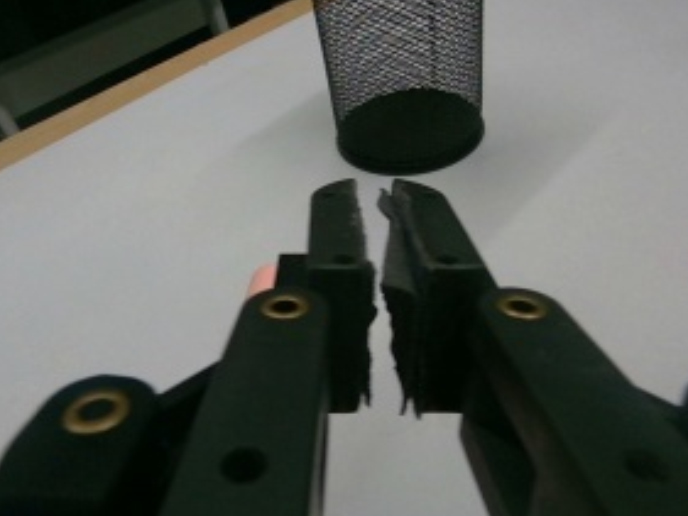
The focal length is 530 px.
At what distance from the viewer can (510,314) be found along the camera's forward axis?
7.3cm

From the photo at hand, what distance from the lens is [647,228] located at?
0.735 feet

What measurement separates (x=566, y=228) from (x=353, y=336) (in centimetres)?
17.9

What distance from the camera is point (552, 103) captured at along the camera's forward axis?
0.306 meters

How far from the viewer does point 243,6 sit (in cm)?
216.7

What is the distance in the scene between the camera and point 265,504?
0.046 meters

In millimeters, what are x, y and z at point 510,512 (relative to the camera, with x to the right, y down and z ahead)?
(20, 31, 66)

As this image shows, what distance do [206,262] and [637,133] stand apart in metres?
0.228

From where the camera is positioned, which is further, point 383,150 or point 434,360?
point 383,150

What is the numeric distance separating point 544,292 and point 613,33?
0.249 m

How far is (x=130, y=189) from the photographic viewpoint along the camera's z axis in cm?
30.9

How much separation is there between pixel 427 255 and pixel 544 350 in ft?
0.076

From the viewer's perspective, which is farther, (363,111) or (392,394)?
(363,111)

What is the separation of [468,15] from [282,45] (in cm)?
23.6

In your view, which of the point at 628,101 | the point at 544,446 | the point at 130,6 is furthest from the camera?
the point at 130,6

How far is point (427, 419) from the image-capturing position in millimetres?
176

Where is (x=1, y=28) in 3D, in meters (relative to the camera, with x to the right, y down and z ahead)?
(-0.931, -0.625, 1.398)

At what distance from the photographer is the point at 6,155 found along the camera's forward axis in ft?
1.335

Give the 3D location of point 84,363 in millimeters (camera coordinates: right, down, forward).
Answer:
(-106, 43, 215)

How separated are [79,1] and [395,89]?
1.652 m

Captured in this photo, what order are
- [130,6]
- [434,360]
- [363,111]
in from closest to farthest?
1. [434,360]
2. [363,111]
3. [130,6]

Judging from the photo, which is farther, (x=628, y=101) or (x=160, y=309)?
(x=628, y=101)

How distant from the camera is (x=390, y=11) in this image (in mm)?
221
